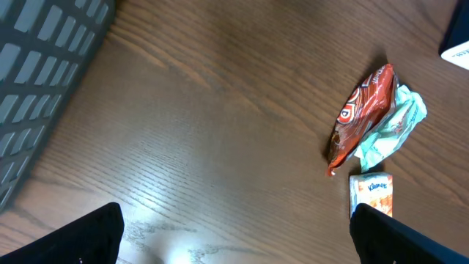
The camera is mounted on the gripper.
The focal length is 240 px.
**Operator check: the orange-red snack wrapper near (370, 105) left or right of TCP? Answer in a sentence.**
The orange-red snack wrapper near (370, 105) is positioned to the gripper's right.

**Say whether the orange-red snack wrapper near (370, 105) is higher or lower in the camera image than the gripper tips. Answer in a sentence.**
The orange-red snack wrapper near (370, 105) is higher in the camera image.

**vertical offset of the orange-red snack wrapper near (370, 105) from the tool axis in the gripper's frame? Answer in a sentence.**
The gripper's vertical error to the orange-red snack wrapper near (370, 105), expressed in its own frame, is 32 millimeters down.

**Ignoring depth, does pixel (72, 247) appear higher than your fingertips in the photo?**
No.

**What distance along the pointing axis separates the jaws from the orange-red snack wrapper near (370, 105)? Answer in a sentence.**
Projected onto the approach axis, the distance from the fingertips to the orange-red snack wrapper near (370, 105) comes to 225 millimeters.

